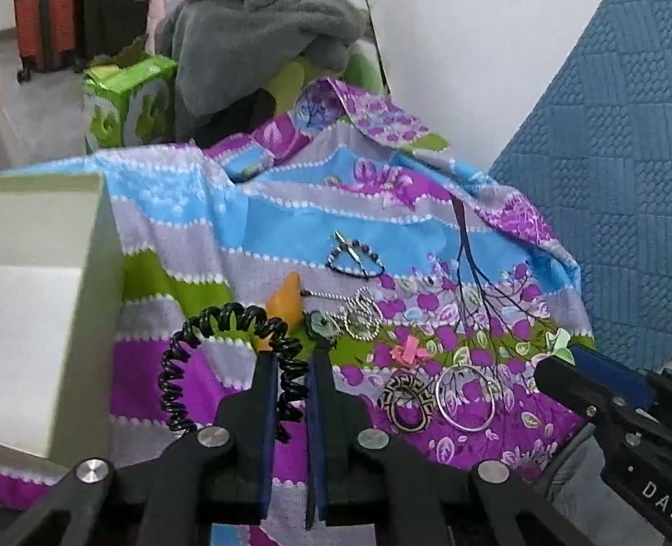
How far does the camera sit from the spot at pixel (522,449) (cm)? 30.8
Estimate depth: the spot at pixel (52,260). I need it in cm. 26.1
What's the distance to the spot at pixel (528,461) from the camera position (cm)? 30.6
